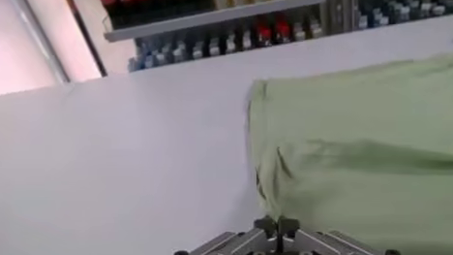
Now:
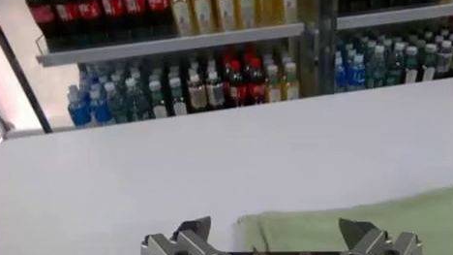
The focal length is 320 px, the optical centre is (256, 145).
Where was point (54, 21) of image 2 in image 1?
[116, 3]
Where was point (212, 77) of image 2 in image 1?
[246, 44]
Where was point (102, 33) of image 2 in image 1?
[153, 11]
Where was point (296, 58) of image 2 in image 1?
[327, 26]
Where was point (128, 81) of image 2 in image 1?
[175, 52]
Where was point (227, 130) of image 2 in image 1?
[237, 65]
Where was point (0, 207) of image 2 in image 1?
[90, 113]
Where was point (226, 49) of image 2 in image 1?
[260, 20]
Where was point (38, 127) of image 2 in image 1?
hidden
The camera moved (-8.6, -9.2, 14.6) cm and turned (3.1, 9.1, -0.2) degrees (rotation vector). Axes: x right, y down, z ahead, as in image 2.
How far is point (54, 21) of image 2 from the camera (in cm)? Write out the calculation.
Same point in image 1: (116, 3)
Lens distortion: small
Corrected for the turn = (116, 3) rotated by (-3.1, -9.1, 0.2) degrees = (55, 11)
Disparity in y = 11 - 21 = -10 px
Pixels from centre = 11 - 145 = -134 px
Depth = (focal length * move down - pixels from centre * move ahead) / disparity = (320 * (-9.2) - (-134) * 14.6) / (-10) = (-2944 - (-1956.4)) / (-10) = -987.6 / (-10) = 98.8 cm
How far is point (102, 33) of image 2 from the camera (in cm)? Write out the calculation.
Same point in image 1: (153, 11)
Lens distortion: small
Corrected for the turn = (153, 11) rotated by (-3.1, -9.1, 0.2) degrees = (97, 22)
Disparity in y = 22 - 33 = -11 px
Pixels from centre = 22 - 145 = -123 px
Depth = (focal length * move down - pixels from centre * move ahead) / disparity = (320 * (-9.2) - (-123) * 14.6) / (-11) = (-2944 - (-1795.8)) / (-11) = -1148.2 / (-11) = 104.4 cm
